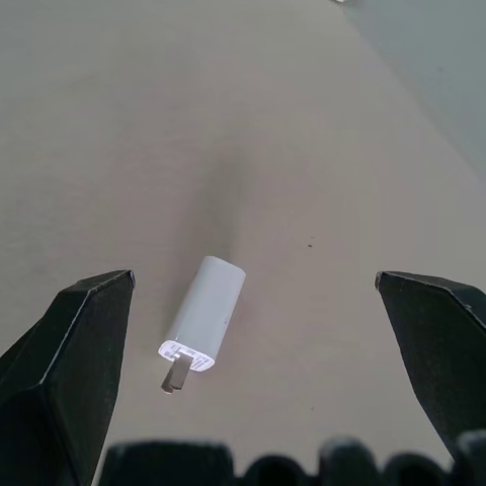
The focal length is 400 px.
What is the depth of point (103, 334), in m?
0.079
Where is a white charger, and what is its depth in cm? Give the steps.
Location: (194, 336)
Opposite edges: (176, 316), (222, 339)
Size in the image = √((222 − 176)² + (339 − 316)²) = 51 px
Real size ≈ 2.3 cm
Distance = focal length × real size ÷ size in the image = 400 × 2.3 ÷ 51 = 18.0 cm
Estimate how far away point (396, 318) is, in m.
0.095
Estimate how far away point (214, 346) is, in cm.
17.1
